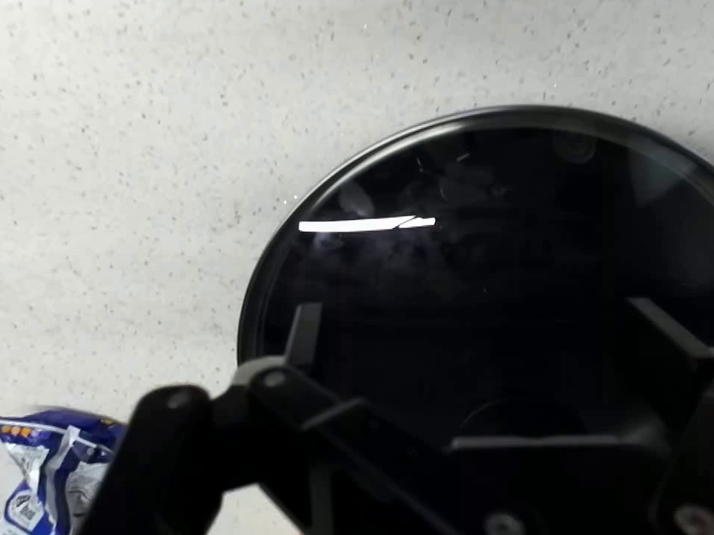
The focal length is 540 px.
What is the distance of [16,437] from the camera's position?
369mm

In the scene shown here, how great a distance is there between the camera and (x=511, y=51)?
10.95 inches

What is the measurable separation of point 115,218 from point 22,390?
0.163 metres

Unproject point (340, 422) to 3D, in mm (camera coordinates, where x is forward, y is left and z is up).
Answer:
(93, 3, -26)

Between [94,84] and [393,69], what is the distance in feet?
0.552

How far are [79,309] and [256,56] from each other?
0.206 metres

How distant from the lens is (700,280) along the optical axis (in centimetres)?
26.3

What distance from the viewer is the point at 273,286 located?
11.13 inches

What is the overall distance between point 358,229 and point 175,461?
7.83 inches

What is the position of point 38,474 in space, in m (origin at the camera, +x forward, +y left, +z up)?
(0.359, 0.206, -0.134)

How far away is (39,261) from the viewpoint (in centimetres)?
35.6

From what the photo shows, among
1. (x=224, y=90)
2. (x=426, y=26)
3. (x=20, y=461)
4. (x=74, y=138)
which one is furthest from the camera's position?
(x=20, y=461)

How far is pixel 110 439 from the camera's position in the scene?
15.46 inches

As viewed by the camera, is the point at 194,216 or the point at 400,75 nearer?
the point at 400,75

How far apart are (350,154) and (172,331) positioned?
17.1 centimetres

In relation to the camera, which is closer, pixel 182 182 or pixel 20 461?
pixel 182 182

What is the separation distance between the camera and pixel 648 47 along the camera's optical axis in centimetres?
27.1

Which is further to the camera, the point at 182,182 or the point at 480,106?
the point at 182,182

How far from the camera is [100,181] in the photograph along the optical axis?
33.0 centimetres

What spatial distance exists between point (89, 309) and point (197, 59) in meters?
0.182

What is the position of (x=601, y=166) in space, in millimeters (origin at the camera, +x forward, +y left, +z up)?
(248, -113, 47)

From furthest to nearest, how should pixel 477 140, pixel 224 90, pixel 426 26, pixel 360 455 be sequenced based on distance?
pixel 224 90 > pixel 426 26 > pixel 477 140 > pixel 360 455

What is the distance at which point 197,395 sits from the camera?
4.27 inches
